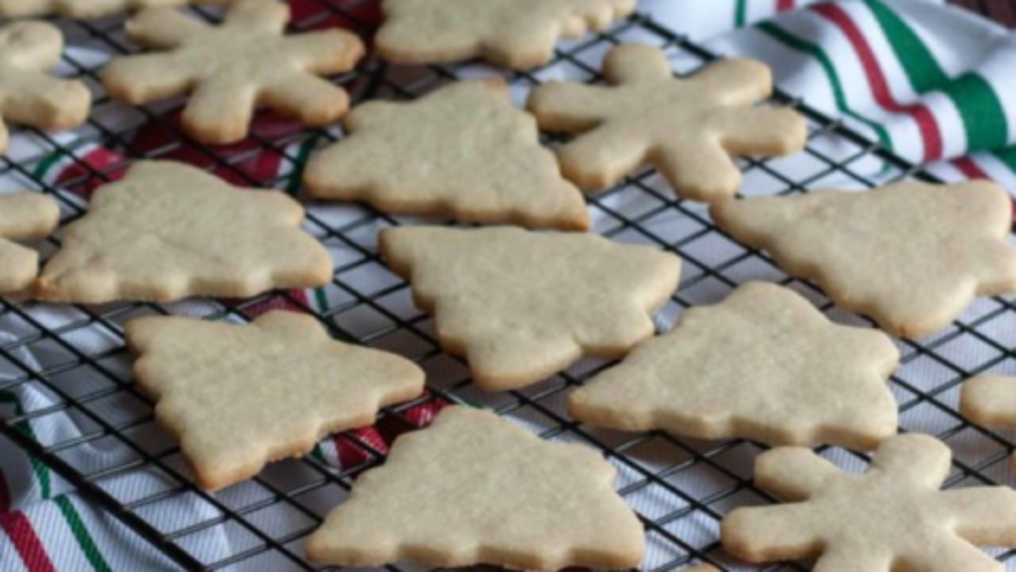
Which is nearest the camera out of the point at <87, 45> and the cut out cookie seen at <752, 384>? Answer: the cut out cookie seen at <752, 384>
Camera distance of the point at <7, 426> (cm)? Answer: approximately 81.0 cm
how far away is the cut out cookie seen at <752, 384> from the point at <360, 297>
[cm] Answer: approximately 11.1 cm
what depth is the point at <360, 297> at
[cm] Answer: approximately 86.1 cm
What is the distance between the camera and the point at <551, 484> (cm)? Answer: approximately 79.2 cm
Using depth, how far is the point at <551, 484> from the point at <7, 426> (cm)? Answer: approximately 13.9 cm
